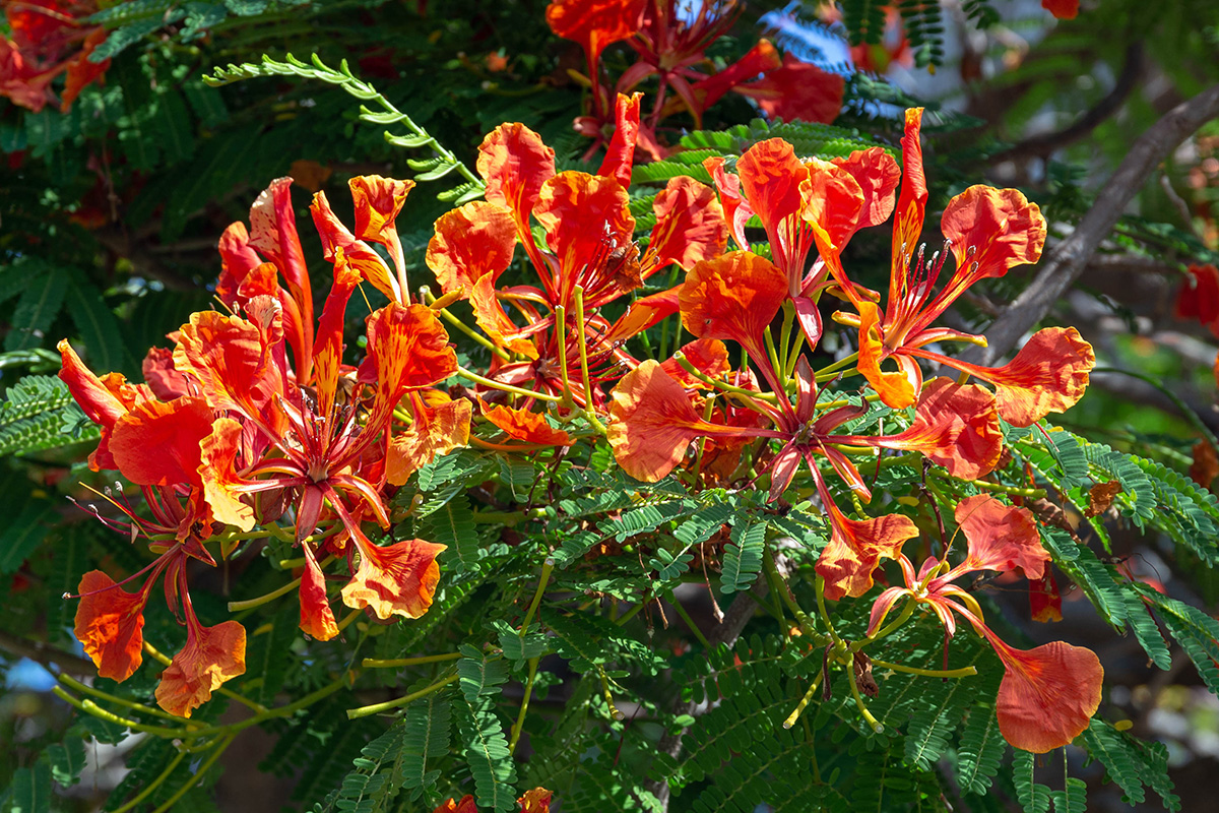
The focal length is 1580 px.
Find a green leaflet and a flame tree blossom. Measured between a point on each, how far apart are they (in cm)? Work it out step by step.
Green leaflet: at (979, 750), depth ≈ 52.1 cm
Flame tree blossom: at (568, 257), depth ≈ 53.7 cm
Gap across the image ≈ 21.3 cm
Depth gap = 53.7 - 52.1 = 1.6 cm
Distance = √(gap across the image² + depth gap²) = √(21.3² + 1.6²) = 21.4 cm
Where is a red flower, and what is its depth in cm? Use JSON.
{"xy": [1029, 676], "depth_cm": 48.7}
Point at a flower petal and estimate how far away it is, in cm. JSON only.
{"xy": [908, 202], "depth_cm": 50.9}
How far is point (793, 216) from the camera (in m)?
0.507
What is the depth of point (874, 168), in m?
0.513
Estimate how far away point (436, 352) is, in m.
0.481
